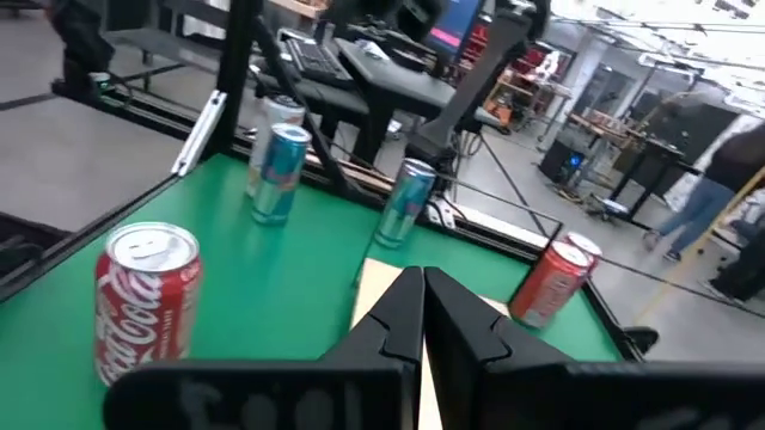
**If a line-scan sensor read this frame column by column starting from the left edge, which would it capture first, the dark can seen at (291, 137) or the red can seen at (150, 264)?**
The red can.

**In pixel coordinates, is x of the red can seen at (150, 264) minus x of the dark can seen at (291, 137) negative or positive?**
Negative.

